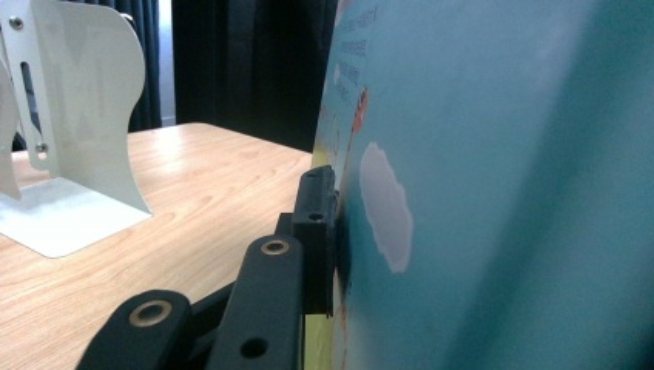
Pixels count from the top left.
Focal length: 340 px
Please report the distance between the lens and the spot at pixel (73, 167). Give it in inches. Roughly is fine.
~13 inches.
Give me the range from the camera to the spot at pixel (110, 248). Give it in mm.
~259 millimetres.
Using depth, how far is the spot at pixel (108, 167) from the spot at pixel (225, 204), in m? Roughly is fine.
~0.11 metres.
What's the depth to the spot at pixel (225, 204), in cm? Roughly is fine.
~35 centimetres.
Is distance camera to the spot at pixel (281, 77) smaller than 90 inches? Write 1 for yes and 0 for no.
1
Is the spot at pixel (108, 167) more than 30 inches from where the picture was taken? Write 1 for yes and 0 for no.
0
